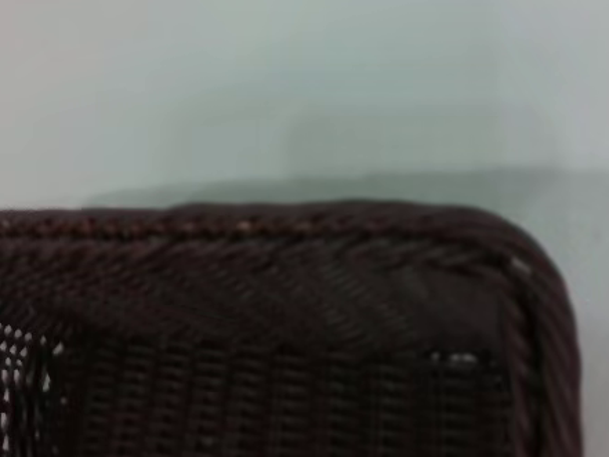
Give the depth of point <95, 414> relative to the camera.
roughly 0.380 m
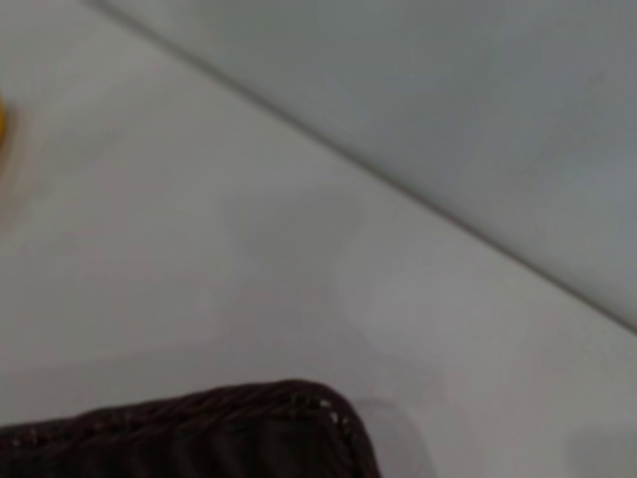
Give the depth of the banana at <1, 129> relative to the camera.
roughly 0.502 m
